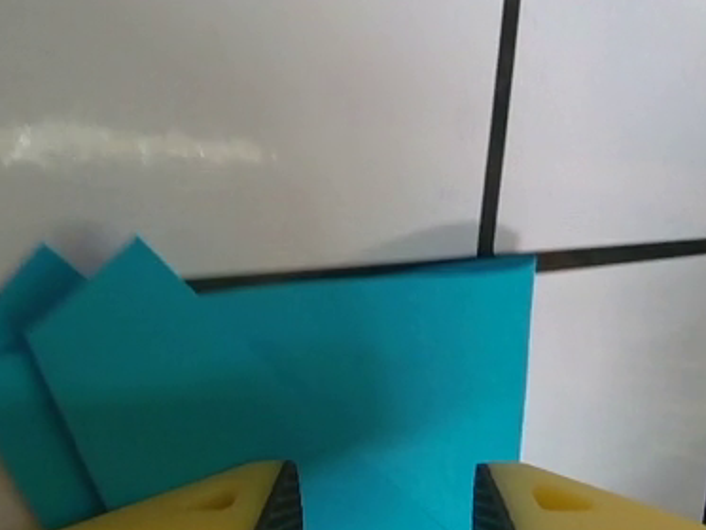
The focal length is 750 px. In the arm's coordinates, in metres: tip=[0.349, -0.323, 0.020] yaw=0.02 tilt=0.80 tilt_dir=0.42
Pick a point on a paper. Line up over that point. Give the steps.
Paper: pixel (341, 370)
Spot straight below the gripper: (337, 467)
Error right in the picture ~ 0.001 m
Error up in the picture ~ 0.013 m
Picture right, in the arm's axes = (cos(yaw), sin(yaw)) = (cos(0.02), sin(0.02)) = (1.000, 0.020)
Picture up, in the arm's axes = (-sin(yaw), cos(yaw)) = (-0.020, 1.000)
Move = error right * picture right + error up * picture up = 0.001 * (1.000, 0.020) + 0.013 * (-0.020, 1.000) = (0.001, 0.013) m
Target = tip + move = (0.349, -0.323) + (0.001, 0.013) = (0.350, -0.310) m
Distance to move = sqrt(0.001**2 + 0.013**2) = 0.013 m
Already lined up (within 0.02 m)? 0.013 < 0.02, so yes
